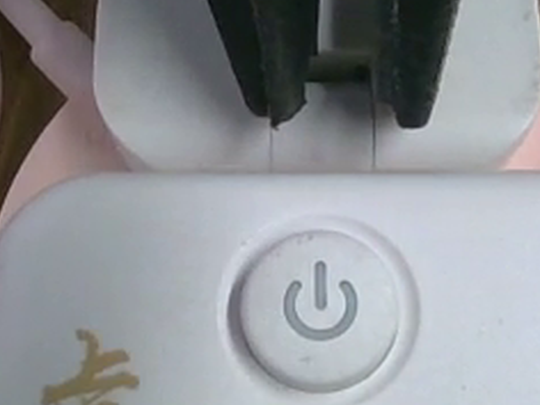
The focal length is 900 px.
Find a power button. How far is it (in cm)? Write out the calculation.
Location: (319, 300)
Edges: (320, 232), (320, 392)
Span in the image = 392 - 232 = 160 px
True span ≈ 1.2 cm
Distance = focal length · true span / span in the image = 900 · 1.2 / 160 = 6.8 cm
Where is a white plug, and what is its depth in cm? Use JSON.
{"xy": [168, 94], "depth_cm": 12.3}
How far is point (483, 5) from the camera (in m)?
0.128
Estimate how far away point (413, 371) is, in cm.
6.8
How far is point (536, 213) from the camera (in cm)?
7.3
